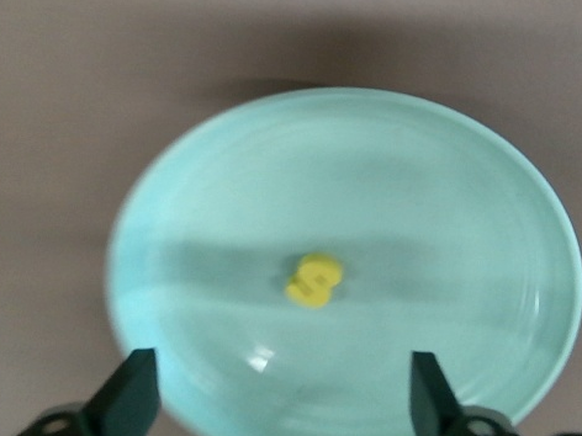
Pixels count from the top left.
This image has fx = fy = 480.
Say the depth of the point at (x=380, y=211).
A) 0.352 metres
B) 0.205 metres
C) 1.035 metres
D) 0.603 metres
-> B
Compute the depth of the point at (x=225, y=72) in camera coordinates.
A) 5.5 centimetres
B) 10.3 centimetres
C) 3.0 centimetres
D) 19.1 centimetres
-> D
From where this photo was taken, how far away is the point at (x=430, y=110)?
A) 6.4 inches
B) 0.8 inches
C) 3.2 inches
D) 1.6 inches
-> A
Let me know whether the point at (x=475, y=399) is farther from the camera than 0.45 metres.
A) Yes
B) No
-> B
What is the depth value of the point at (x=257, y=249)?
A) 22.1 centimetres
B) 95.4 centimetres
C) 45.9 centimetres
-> A
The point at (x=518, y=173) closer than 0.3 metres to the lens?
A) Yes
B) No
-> A
